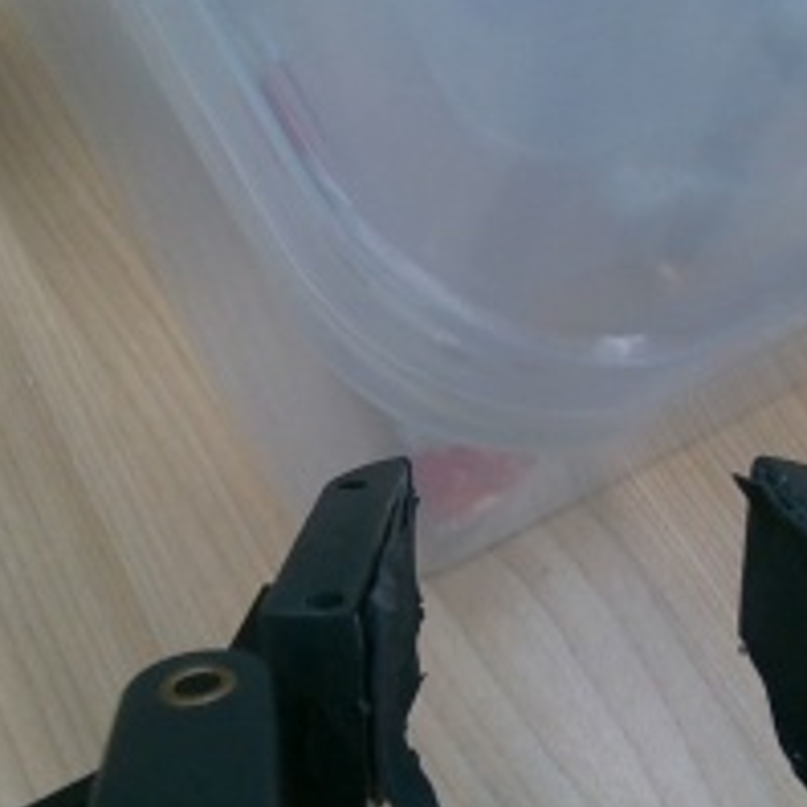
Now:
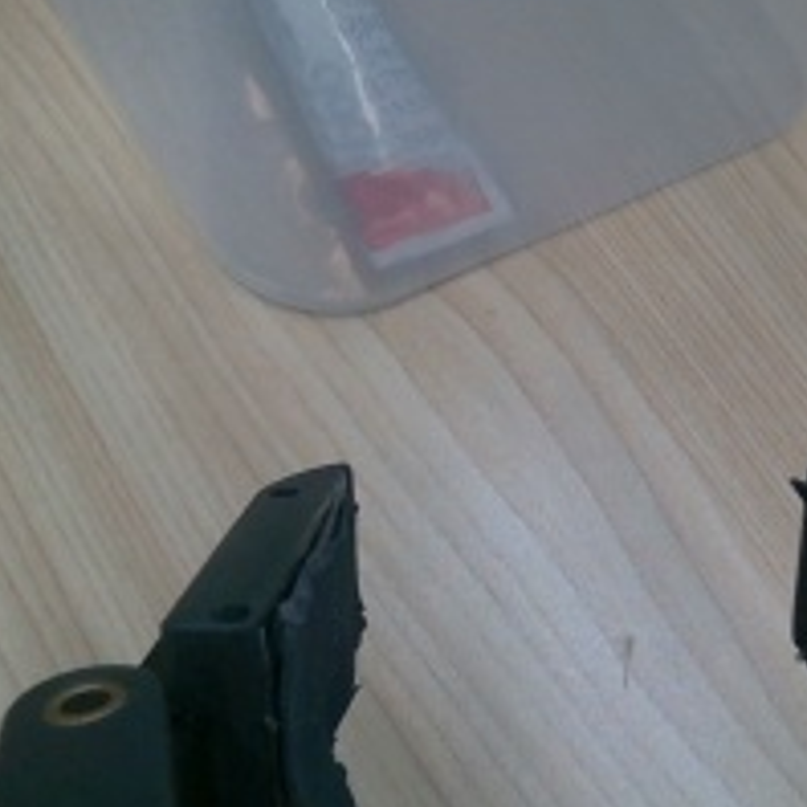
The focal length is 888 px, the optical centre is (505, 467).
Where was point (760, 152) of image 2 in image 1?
[799, 392]
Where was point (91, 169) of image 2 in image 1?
[188, 442]
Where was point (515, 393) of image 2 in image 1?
[564, 651]
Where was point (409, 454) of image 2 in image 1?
[465, 716]
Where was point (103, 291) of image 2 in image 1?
[195, 563]
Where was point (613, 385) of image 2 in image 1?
[655, 639]
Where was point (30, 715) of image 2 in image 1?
on the gripper
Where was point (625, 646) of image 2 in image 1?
out of view
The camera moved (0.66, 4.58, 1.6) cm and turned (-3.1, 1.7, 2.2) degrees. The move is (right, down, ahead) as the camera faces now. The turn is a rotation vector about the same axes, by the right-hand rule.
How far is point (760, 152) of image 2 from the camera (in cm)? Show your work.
Match in image 1: (799, 392)
Lens distortion: small
Without the rotation = (799, 392) rotated by (3.1, -1.7, -2.2) degrees = (768, 334)
Parallax in y = 334 − 152 = 182 px
Pixels from centre = 334 − 467 = -133 px
Depth = (focal length × move down − pixels from centre × move ahead) ÷ parallax = (888 × 4.58 − (-133) × 1.6) ÷ 182 = (4067.04 − (-212.8)) ÷ 182 = 4279.84 ÷ 182 = 23.5 cm
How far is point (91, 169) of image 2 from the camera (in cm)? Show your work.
Match in image 1: (188, 442)
Lens distortion: small
Without the rotation = (188, 442) rotated by (3.1, -1.7, -2.2) degrees = (155, 406)
Parallax in y = 406 − 169 = 237 px
Pixels from centre = 406 − 467 = -61 px
Depth = (focal length × move down − pixels from centre × move ahead) ÷ parallax = (888 × 4.58 − (-61) × 1.6) ÷ 237 = (4067.04 − (-97.6)) ÷ 237 = 4164.64 ÷ 237 = 17.6 cm
